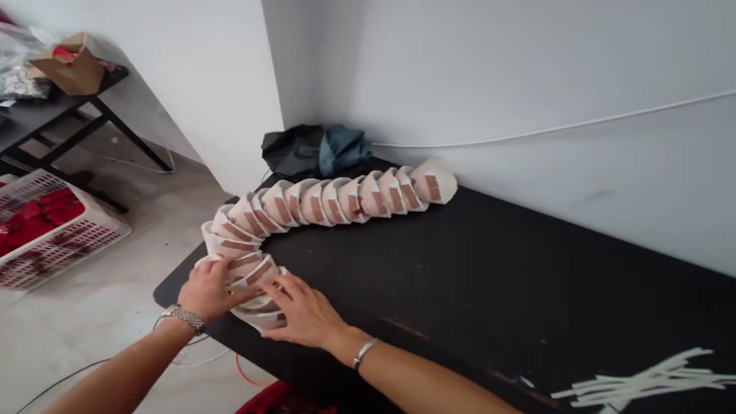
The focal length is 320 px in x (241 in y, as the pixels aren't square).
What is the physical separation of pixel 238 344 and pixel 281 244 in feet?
0.84

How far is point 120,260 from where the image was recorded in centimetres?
119.5

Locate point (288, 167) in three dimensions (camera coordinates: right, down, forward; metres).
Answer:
(-0.162, -0.108, 0.634)

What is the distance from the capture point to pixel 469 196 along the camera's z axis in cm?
76.5

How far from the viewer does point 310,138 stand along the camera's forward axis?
0.65m

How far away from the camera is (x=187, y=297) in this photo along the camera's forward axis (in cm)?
41.4

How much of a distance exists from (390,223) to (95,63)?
1.02 metres

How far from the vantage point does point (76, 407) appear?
228 mm

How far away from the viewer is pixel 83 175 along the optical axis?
53.82 inches

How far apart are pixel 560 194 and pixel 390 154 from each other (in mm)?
339

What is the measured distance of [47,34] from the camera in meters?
0.70

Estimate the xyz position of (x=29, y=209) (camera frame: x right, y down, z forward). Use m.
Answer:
(-1.572, 0.010, 1.145)

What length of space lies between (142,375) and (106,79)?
1060 mm

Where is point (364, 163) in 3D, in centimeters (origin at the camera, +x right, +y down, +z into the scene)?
(-1.4, -12.0, 69.1)

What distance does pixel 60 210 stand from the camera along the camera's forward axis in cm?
110.0

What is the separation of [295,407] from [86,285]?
4.363 feet

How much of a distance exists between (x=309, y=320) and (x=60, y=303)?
55.94 inches

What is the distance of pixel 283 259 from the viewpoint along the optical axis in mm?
604
